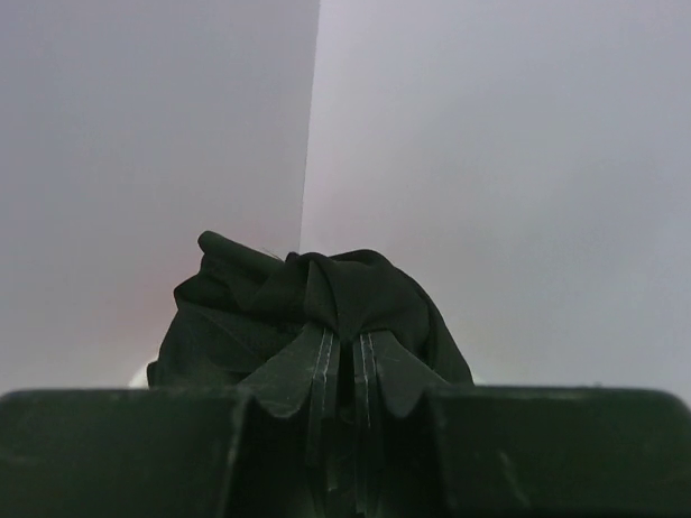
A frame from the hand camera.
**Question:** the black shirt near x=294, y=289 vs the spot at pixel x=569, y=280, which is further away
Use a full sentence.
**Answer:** As for the black shirt near x=294, y=289 and the spot at pixel x=569, y=280, the farther away is the spot at pixel x=569, y=280.

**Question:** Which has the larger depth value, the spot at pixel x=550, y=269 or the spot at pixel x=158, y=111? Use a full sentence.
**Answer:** Comparing the spot at pixel x=158, y=111 and the spot at pixel x=550, y=269, the more distant object is the spot at pixel x=550, y=269.

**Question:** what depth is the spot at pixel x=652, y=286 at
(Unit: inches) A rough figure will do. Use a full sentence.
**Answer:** The range from the camera to the spot at pixel x=652, y=286 is 12 inches.

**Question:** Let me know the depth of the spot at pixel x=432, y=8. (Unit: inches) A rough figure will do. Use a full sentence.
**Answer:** The scene depth at the spot at pixel x=432, y=8 is 12 inches.

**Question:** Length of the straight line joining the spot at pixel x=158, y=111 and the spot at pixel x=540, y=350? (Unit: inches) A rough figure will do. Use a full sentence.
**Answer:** Between the spot at pixel x=158, y=111 and the spot at pixel x=540, y=350, the distance is 15 inches.

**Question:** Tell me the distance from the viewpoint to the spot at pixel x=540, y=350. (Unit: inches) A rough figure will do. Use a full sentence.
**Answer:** The depth of the spot at pixel x=540, y=350 is 16 inches.

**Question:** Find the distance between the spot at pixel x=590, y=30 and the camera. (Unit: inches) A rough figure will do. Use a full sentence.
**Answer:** The range from the camera to the spot at pixel x=590, y=30 is 10 inches.

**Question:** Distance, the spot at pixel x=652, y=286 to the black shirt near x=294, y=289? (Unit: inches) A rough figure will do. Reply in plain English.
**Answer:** Straight-line distance, the spot at pixel x=652, y=286 to the black shirt near x=294, y=289: 11 inches.

